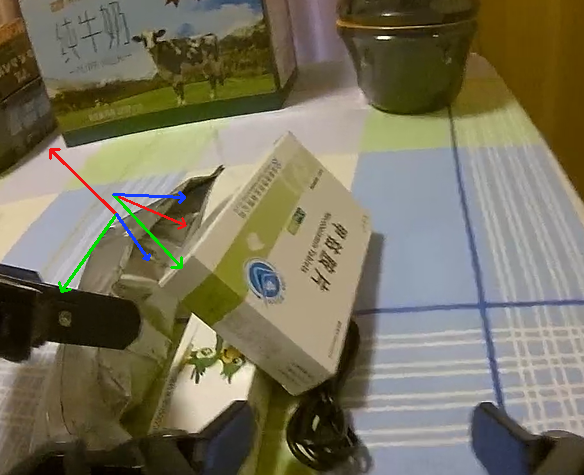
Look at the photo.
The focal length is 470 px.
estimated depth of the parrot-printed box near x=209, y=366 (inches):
8
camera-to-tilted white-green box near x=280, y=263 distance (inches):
7
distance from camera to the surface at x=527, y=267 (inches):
9
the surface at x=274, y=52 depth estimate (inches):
18
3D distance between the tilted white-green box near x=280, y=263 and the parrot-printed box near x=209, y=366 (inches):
2
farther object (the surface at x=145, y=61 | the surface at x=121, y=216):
surface at x=145, y=61
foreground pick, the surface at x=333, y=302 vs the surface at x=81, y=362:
surface at x=81, y=362
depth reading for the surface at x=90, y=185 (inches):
17
